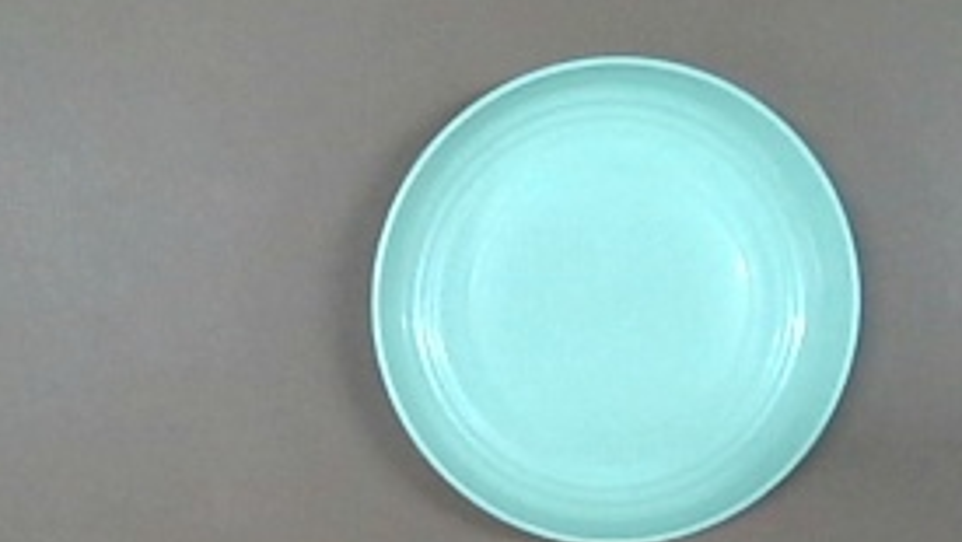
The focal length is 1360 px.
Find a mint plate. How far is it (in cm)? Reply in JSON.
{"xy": [613, 302], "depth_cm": 57.6}
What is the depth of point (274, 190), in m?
0.579
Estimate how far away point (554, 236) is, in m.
0.573
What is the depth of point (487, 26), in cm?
57.2
